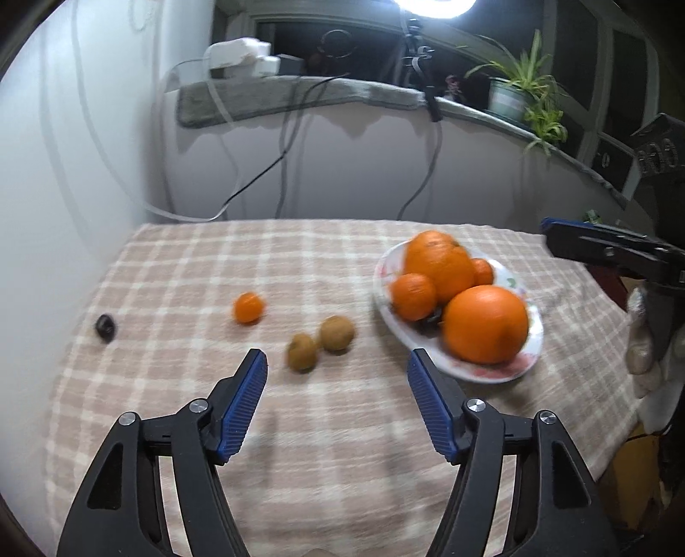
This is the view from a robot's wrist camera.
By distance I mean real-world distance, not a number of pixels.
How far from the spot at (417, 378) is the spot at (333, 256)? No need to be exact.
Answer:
21 cm.
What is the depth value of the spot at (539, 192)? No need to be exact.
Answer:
53 cm.
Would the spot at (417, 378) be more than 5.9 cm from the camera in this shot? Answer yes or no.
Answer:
Yes.
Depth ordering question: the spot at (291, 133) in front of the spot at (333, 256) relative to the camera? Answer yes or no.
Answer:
No.
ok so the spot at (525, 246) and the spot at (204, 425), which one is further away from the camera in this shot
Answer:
The spot at (525, 246).
